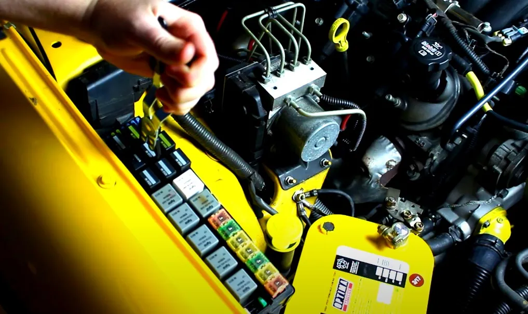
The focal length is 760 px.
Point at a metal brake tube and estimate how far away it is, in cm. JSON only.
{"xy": [276, 42], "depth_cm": 95.5}
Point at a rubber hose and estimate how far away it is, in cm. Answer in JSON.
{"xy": [219, 149], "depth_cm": 95.9}
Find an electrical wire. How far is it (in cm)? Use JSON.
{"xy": [334, 193], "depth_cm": 105.0}
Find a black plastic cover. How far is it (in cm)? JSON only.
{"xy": [106, 93], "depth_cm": 92.5}
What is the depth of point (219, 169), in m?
0.98
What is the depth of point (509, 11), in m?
1.14
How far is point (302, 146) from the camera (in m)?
0.96
